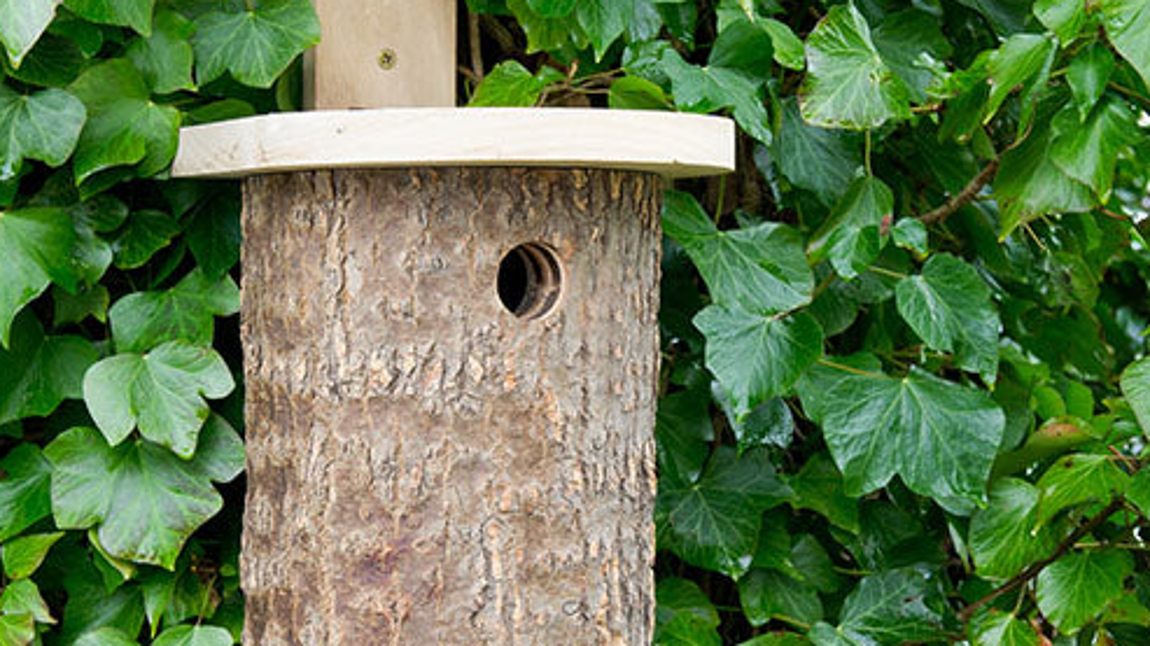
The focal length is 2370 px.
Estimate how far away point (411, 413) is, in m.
0.854
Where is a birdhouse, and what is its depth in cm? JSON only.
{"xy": [446, 350], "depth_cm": 85.2}
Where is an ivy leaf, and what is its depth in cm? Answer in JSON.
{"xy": [906, 432], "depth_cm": 94.9}
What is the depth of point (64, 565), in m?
0.972
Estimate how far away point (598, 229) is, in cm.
86.9
